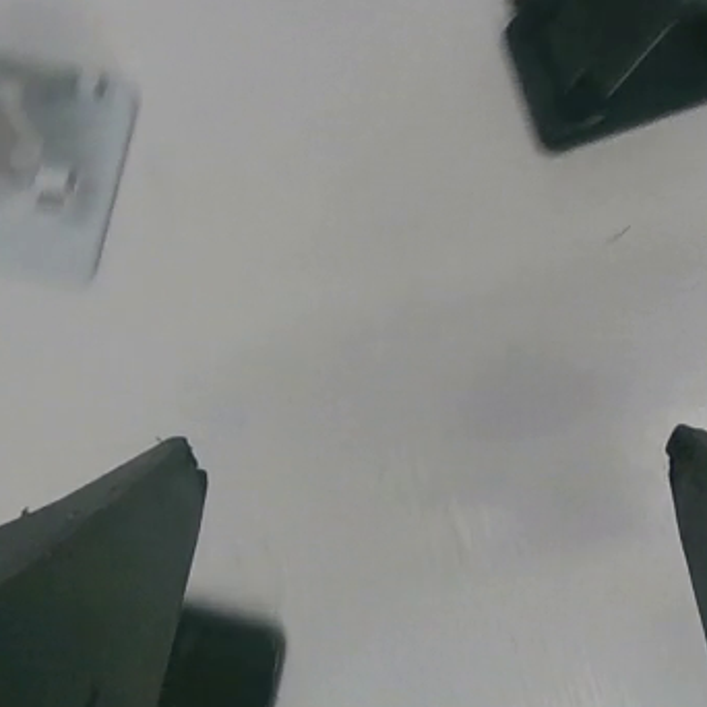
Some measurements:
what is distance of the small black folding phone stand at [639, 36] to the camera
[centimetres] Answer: 30.4 centimeters
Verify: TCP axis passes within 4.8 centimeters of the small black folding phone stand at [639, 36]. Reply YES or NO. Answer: NO
